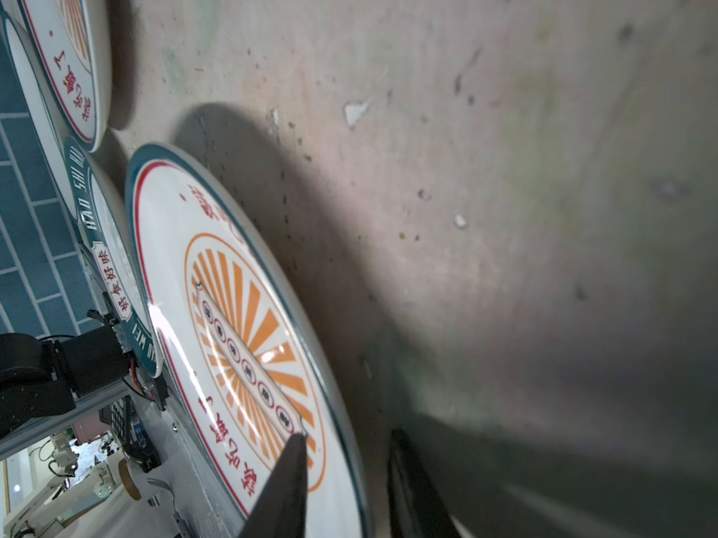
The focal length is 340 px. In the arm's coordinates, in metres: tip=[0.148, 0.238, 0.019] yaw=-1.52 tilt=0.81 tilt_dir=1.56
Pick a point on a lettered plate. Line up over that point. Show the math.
Lettered plate: at (239, 346)
Going straight down, the gripper lands at: (363, 422)
Offset right in the image: about -0.067 m
Offset up in the image: about -0.010 m, after correcting for the viewing angle (in raw pixels, the point is above the landing spot)
Image right, in the arm's axes = (cos(yaw), sin(yaw)) = (cos(-1.52), sin(-1.52)) = (0.051, -0.999)
Image up, in the arm's axes = (-sin(yaw), cos(yaw)) = (0.999, 0.051)
Move = offset right * image right + offset up * image up = -0.067 * (0.051, -0.999) + (-0.010) * (0.999, 0.051) = (-0.013, 0.066) m
New position = tip + move = (0.148, 0.238) + (-0.013, 0.066) = (0.135, 0.304) m
Length of the move = sqrt((-0.013)^2 + 0.066^2) = 0.067 m
Lined up to begin with (within 0.02 m)? 0.067 >= 0.02, so no
